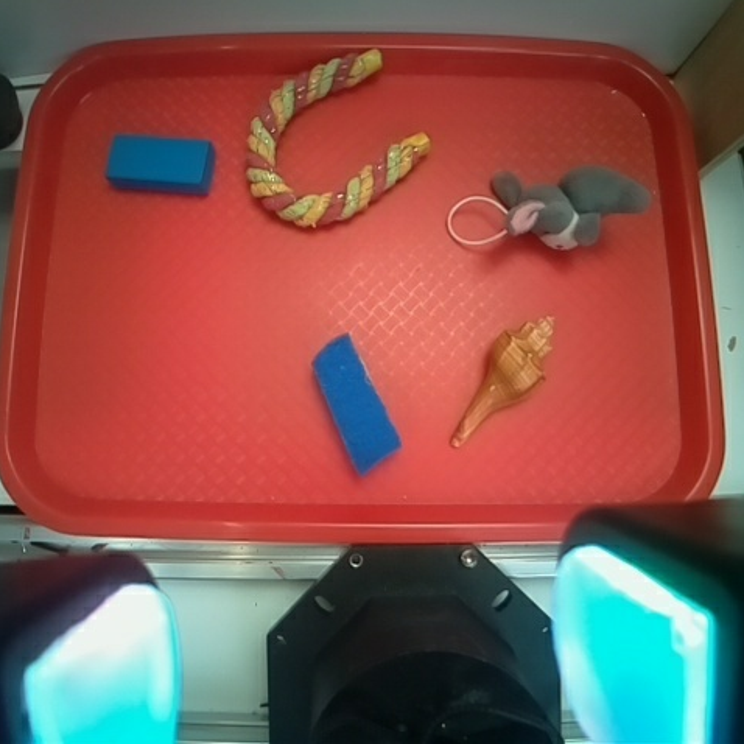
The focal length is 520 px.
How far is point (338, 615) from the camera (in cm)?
26.2
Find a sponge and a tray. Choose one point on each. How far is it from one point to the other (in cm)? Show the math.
Sponge: pixel (357, 403), depth ≈ 27.2 cm
Tray: pixel (195, 449), depth ≈ 28.5 cm
Gap across the image ≈ 9.4 cm
Depth gap = 28.5 − 27.2 = 1.3 cm
Distance = √(gap across the image² + depth gap²) = √(9.4² + 1.3²) = 9.5 cm
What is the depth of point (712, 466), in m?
0.277
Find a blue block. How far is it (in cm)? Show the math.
Pixel: (162, 164)
Edges: (107, 159), (213, 168)
Apparent size = √((213 − 107)² + (168 − 159)²) = 106 px
Real size ≈ 6.4 cm
Distance from the camera = focal length × real size ÷ apparent size = 520 × 6.4 ÷ 106 = 31.4 cm
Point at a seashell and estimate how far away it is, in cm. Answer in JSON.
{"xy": [509, 380], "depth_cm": 27.5}
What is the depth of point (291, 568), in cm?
27.9
